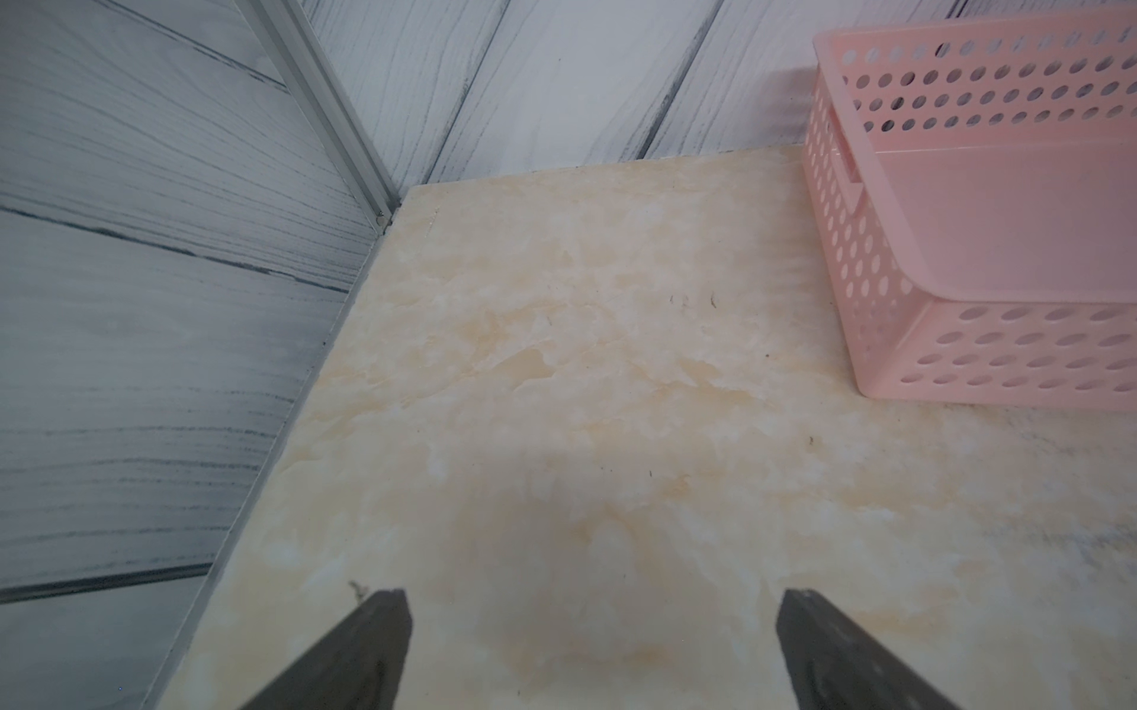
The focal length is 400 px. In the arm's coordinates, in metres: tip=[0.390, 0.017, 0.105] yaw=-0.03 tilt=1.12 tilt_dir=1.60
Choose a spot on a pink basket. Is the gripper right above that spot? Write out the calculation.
Pink basket: pixel (985, 246)
Where the gripper would land: (602, 634)
Gap right in the image: about 0.256 m
Gap up in the image: about 0.198 m
Image right, in the arm's axes = (cos(yaw), sin(yaw)) = (cos(-0.03), sin(-0.03)) = (1.000, -0.030)
Image up, in the arm's axes = (-sin(yaw), cos(yaw)) = (0.030, 1.000)
Move = gap right * image right + gap up * image up = 0.256 * (1.000, -0.030) + 0.198 * (0.030, 1.000) = (0.262, 0.190) m
Goal = tip + move = (0.390, 0.017) + (0.262, 0.190) = (0.652, 0.207) m
Distance to move = sqrt(0.262^2 + 0.190^2) = 0.324 m
Lined up (within 0.02 m)? 0.324 >= 0.02, so no
